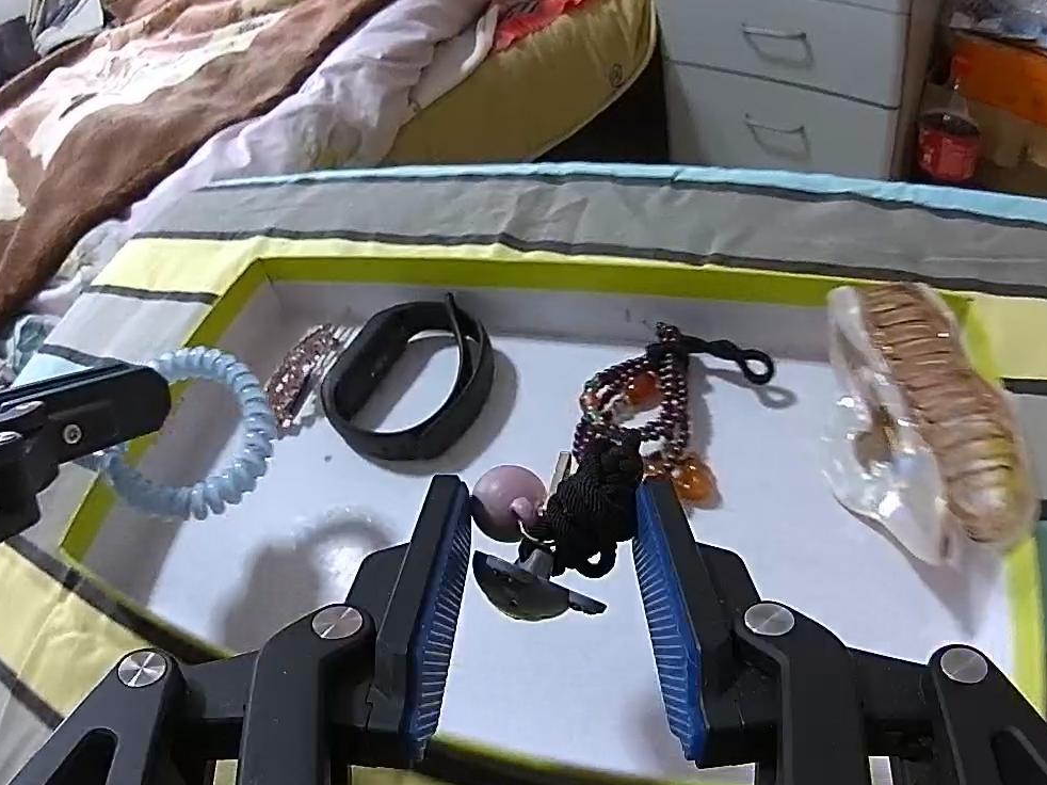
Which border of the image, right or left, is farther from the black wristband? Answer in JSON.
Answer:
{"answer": "right"}
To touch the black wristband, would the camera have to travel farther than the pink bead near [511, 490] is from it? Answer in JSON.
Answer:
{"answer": "yes"}
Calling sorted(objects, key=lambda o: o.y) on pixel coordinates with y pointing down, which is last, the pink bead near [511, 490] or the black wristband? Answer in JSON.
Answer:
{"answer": "the pink bead"}
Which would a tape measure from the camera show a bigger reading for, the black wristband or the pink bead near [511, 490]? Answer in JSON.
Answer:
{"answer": "the black wristband"}
